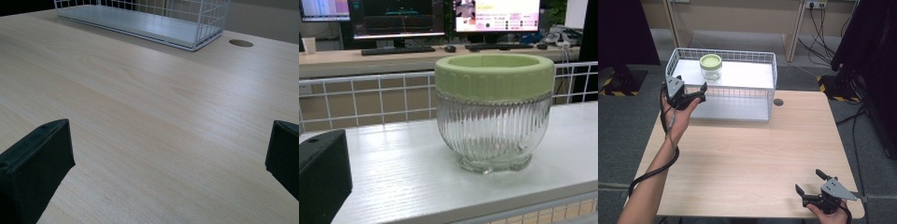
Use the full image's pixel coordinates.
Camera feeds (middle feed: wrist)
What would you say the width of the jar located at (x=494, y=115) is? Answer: Maybe 7.2 cm.
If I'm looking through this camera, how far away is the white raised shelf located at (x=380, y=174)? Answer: Roughly 18.6 cm.
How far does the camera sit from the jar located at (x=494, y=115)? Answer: 15.7 cm, roughly.
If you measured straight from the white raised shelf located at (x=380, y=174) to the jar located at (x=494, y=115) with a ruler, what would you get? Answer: Estimated: 9.0 cm.
